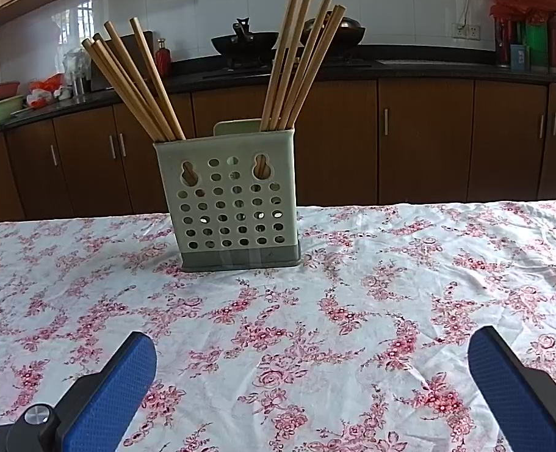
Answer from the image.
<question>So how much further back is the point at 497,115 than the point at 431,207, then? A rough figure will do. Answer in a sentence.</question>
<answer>The depth of the point at 497,115 exceeds that of the point at 431,207 by 34 inches.</answer>
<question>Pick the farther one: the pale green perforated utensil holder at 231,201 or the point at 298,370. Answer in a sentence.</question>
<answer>Of the pale green perforated utensil holder at 231,201 and the point at 298,370, the one with the larger depth is the pale green perforated utensil holder at 231,201.</answer>
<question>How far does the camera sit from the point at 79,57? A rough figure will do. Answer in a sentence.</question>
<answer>Seen from the camera, the point at 79,57 lies at a depth of 73 inches.</answer>
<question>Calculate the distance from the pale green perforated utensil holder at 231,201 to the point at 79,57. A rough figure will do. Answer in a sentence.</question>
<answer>Measured point to point, the pale green perforated utensil holder at 231,201 and the point at 79,57 are 83 inches apart.</answer>
